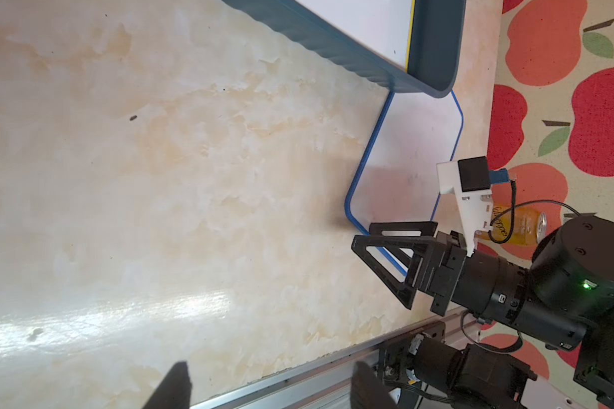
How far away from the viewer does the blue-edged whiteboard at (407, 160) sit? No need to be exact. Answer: Approximately 486 mm
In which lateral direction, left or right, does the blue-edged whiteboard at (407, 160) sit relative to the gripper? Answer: Right
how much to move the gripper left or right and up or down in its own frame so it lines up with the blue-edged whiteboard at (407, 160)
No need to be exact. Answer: 194 mm to the right / 102 mm down
